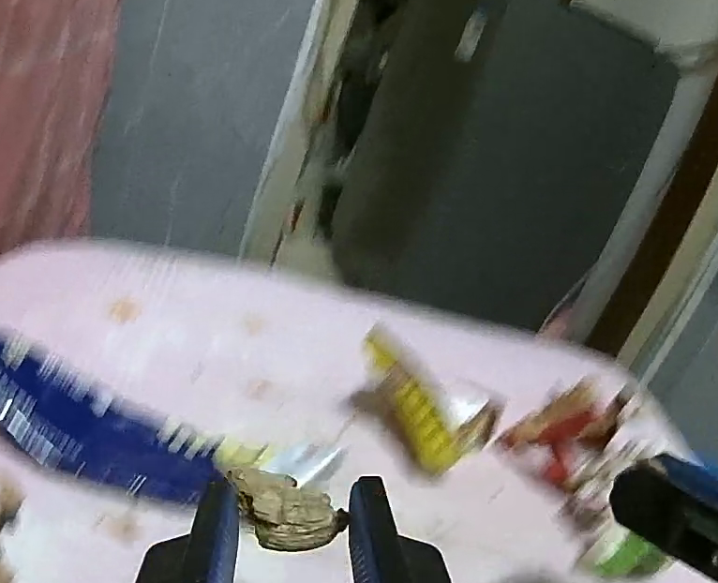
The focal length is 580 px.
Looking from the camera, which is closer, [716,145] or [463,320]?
[716,145]

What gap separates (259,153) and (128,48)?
0.648ft

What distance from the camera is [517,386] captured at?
33.9 centimetres

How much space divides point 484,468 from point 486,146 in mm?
927

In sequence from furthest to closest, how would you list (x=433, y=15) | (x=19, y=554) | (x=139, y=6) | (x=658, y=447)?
(x=433, y=15), (x=139, y=6), (x=658, y=447), (x=19, y=554)

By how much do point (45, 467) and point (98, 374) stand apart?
5.6 cm

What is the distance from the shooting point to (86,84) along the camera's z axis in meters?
0.42

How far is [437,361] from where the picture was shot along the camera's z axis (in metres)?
0.33

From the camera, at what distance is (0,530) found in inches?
5.32

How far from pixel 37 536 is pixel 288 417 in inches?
4.80

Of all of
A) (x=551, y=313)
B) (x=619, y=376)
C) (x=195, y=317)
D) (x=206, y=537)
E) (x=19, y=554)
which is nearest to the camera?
(x=206, y=537)

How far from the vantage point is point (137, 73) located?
0.57 meters

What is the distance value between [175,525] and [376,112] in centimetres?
141.5

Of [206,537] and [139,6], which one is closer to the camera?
[206,537]

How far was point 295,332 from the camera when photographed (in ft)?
0.99

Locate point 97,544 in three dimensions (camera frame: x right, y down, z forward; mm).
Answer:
(-78, 76, 148)

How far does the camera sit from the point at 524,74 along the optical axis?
1.03 meters

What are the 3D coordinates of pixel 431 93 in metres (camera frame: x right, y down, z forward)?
(0.164, -0.429, 1.192)

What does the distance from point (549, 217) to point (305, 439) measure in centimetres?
109.3

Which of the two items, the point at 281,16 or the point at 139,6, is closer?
the point at 139,6

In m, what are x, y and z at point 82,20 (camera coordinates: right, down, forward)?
(-0.192, -0.204, 0.351)

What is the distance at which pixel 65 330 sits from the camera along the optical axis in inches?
8.90

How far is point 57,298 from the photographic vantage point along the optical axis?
243 millimetres
